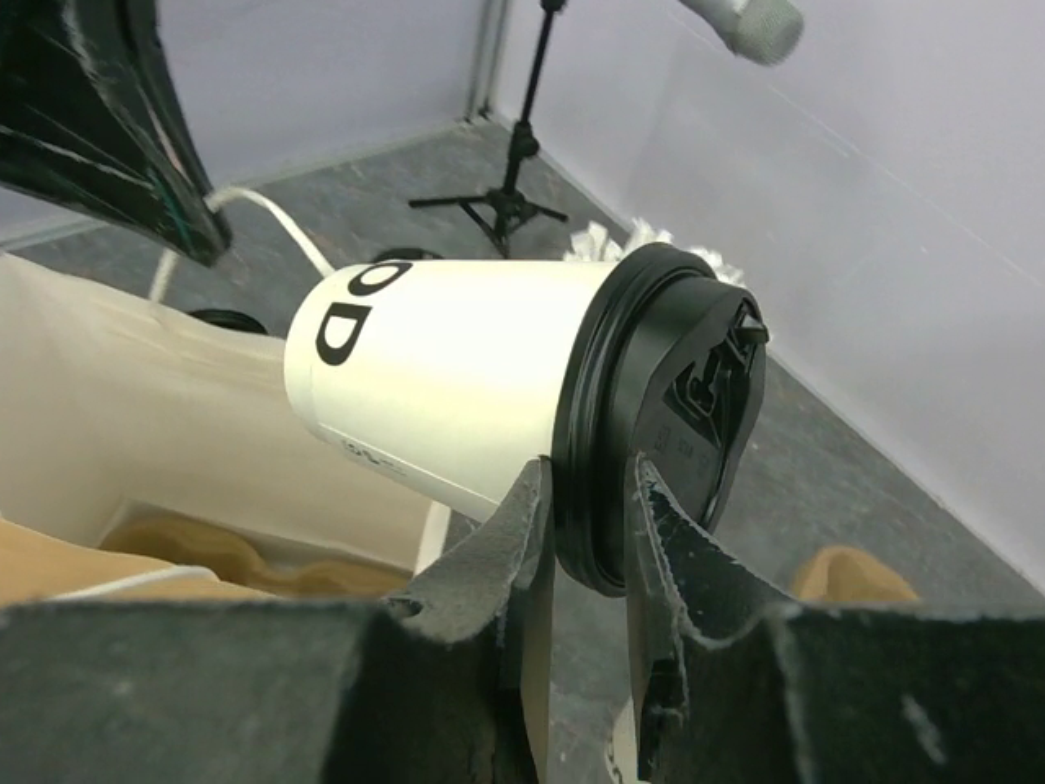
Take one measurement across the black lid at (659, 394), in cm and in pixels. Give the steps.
True size ≈ 8.3 cm
Opposite edges: (592, 587), (706, 264)
Size in pixels = √((706 − 592)² + (587 − 264)²) = 343 px
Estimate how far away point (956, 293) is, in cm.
67.9
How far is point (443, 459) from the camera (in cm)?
17.4
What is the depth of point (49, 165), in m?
0.241
